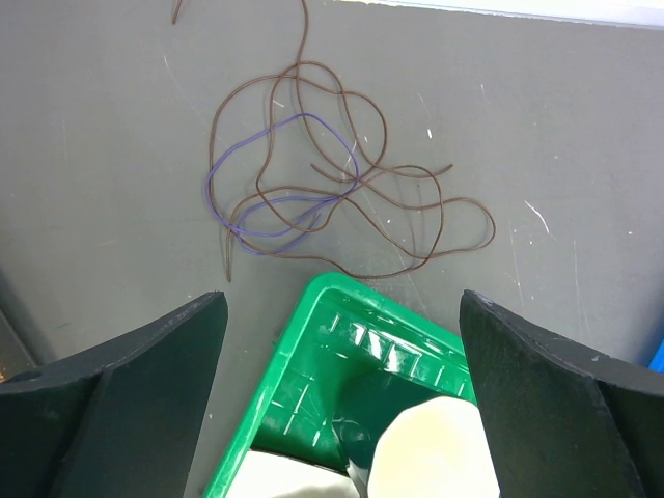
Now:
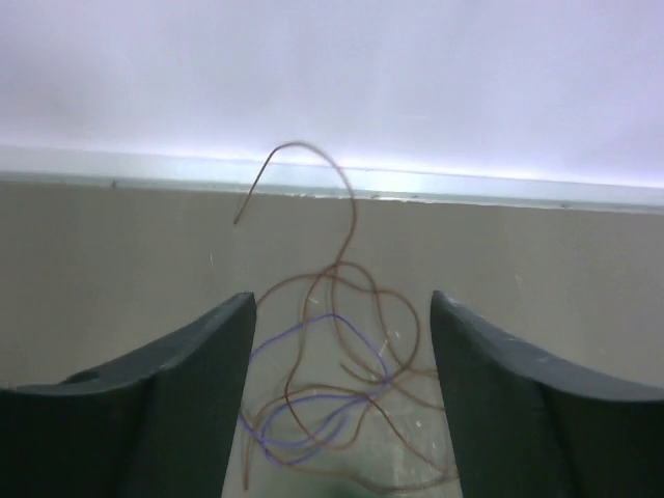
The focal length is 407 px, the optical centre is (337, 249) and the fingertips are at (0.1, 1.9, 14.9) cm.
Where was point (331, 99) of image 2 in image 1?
out of view
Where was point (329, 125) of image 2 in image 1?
out of view
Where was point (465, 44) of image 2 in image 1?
out of view
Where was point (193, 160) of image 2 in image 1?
out of view
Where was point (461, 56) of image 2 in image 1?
out of view
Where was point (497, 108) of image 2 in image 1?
out of view
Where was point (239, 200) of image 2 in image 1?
out of view
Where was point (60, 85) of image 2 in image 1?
out of view
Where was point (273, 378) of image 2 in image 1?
[243, 178]
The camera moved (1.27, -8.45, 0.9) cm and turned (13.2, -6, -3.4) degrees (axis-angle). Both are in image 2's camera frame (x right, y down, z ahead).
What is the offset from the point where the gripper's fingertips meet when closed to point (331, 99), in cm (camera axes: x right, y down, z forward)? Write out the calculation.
Match in image 1: out of view, so can't triangulate
Depth by eye: about 29.4 cm
Right of the camera = (x - centre x) * depth / focal length = (331 - 337) * 29.4 / 407 = -0.4 cm
Down from the camera = (y - centre y) * depth / focal length = (99 - 249) * 29.4 / 407 = -10.8 cm
From the fingertips = (right, down, depth) - fingertips = (-0.4, -10.8, 29.4) - (0.1, 1.9, 14.9) = (-0.5, -12.7, 14.5) cm
Between the fingers? no
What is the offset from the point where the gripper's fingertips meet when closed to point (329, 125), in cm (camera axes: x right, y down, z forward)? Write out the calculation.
Match in image 1: out of view, so can't triangulate
Depth by eye: about 32.4 cm
Right of the camera = (x - centre x) * depth / focal length = (329 - 337) * 32.4 / 407 = -0.6 cm
Down from the camera = (y - centre y) * depth / focal length = (125 - 249) * 32.4 / 407 = -9.9 cm
From the fingertips = (right, down, depth) - fingertips = (-0.6, -9.9, 32.4) - (0.1, 1.9, 14.9) = (-0.7, -11.8, 17.5) cm
Between the fingers? no
